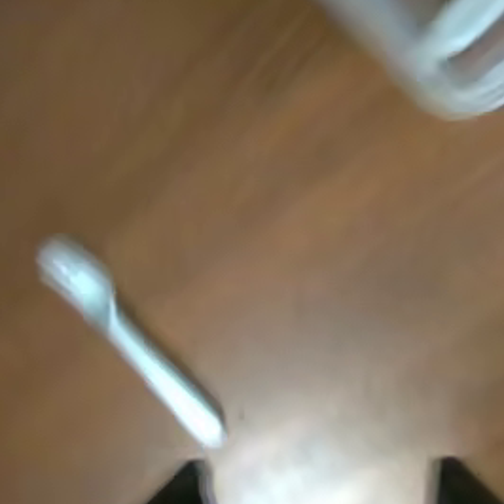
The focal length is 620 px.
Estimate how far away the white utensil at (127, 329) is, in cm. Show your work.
Physical span ≈ 16.5 cm
Opposite edges: (45, 244), (225, 431)
Span in the image = √((225 - 45)² + (431 - 244)²) = 260 px
Distance from the camera = focal length × physical span / span in the image = 620 × 16.5 / 260 = 39.3 cm
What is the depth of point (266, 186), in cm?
34.7
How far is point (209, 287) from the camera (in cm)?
37.5
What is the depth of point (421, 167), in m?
0.330
